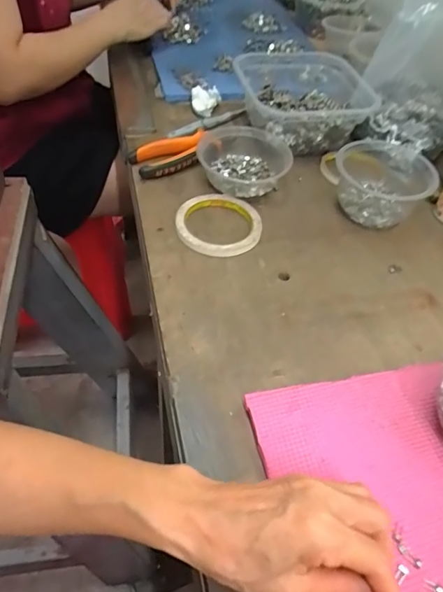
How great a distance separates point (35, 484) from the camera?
0.29 metres

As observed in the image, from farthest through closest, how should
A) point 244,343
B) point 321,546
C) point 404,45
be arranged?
point 404,45
point 244,343
point 321,546

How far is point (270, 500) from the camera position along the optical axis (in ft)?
0.88

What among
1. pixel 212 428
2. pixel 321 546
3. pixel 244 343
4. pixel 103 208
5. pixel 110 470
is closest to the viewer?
pixel 321 546

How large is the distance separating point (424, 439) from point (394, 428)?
2.5 centimetres

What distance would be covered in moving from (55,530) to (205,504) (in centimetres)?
10.2

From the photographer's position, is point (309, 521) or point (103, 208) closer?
point (309, 521)

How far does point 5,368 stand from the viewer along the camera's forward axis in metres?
0.49

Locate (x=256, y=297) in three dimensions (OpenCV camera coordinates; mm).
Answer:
(36, 1, 469)

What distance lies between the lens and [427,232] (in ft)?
1.82

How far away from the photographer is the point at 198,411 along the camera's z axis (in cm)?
38.1

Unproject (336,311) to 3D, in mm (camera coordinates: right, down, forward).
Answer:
(116, 15, 464)

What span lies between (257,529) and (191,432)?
0.12 metres

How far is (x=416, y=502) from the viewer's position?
342 millimetres

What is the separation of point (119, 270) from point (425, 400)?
1.18m

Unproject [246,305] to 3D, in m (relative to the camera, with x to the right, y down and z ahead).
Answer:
(0.025, 0.009, 0.462)

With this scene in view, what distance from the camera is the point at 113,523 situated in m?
0.28

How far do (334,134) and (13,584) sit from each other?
985 mm

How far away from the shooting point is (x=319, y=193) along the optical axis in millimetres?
589

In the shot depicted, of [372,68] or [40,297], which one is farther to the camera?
[40,297]

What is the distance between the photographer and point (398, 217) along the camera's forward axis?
56.0 cm

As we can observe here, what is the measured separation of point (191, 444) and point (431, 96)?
0.58 metres

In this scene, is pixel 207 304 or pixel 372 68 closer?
pixel 207 304
